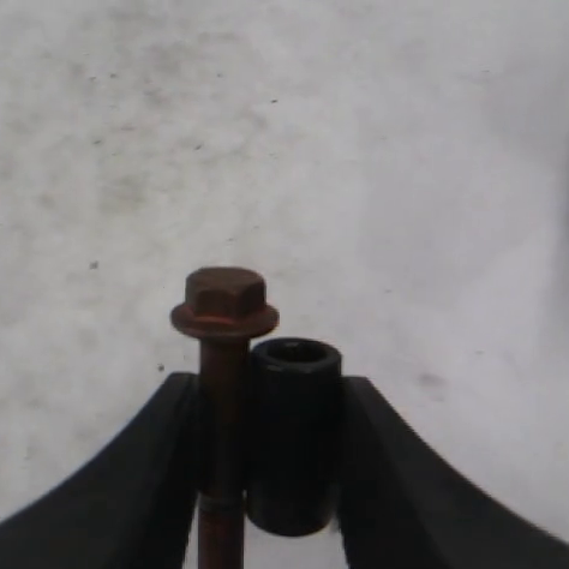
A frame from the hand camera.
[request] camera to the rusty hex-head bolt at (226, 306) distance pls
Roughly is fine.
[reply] 11 centimeters
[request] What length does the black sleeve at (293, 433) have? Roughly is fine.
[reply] 4 centimeters
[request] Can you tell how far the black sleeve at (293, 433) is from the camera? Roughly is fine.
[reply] 11 centimeters
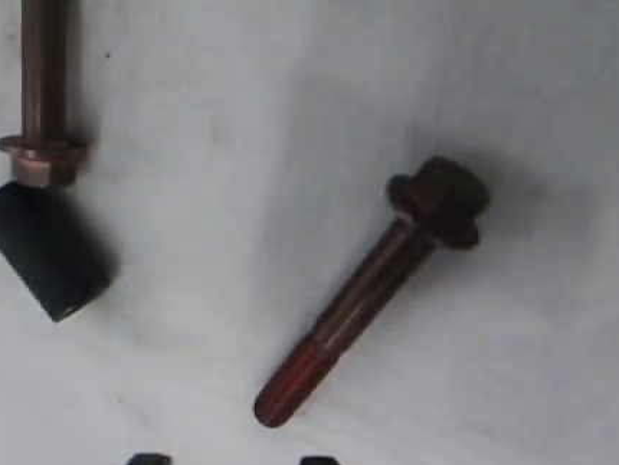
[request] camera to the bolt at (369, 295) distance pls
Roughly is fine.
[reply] 14 centimeters
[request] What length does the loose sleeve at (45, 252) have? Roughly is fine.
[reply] 3 centimeters
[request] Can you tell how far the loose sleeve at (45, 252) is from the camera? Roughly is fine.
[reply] 17 centimeters
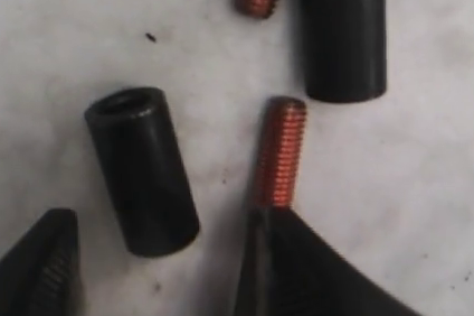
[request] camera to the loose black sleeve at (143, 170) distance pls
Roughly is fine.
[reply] 12 centimeters
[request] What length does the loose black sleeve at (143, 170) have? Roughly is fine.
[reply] 4 centimeters
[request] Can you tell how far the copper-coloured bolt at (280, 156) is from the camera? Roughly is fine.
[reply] 13 centimeters
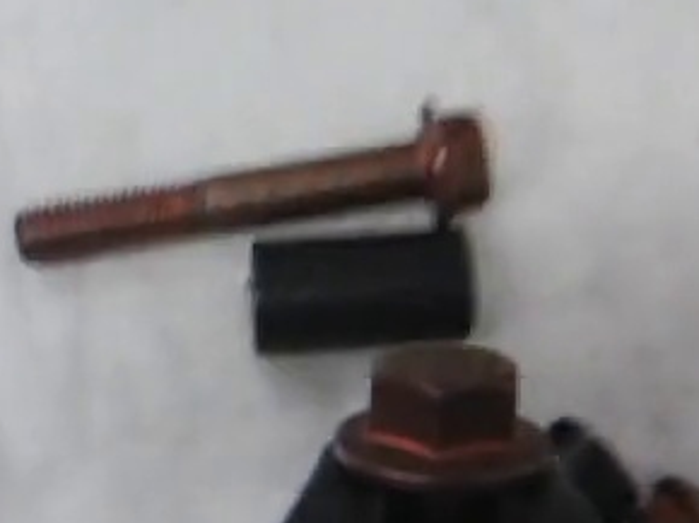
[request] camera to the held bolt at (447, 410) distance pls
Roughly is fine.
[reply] 10 centimeters
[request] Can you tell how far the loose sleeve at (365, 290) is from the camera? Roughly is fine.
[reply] 16 centimeters
